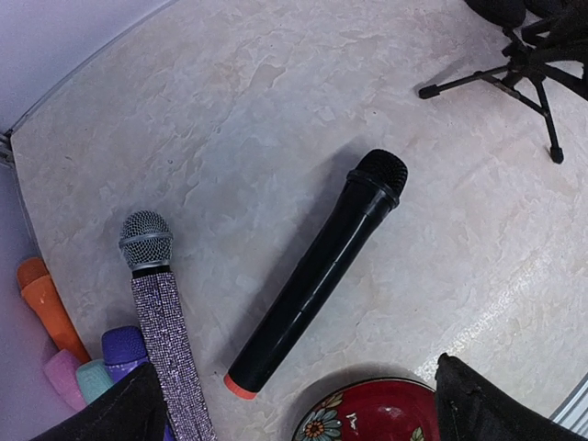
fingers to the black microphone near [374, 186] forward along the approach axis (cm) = 17.2
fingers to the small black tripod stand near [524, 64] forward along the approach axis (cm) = 21.2
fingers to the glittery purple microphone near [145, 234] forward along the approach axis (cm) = 15.9
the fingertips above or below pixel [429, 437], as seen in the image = above
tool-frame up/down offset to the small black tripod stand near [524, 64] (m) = 0.120 up
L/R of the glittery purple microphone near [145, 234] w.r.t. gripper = left
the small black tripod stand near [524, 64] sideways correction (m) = 0.221 to the right
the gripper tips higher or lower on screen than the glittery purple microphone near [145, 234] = lower
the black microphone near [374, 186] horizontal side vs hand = right
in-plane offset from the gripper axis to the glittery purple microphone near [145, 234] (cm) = 12.5 to the left and 3.3 down
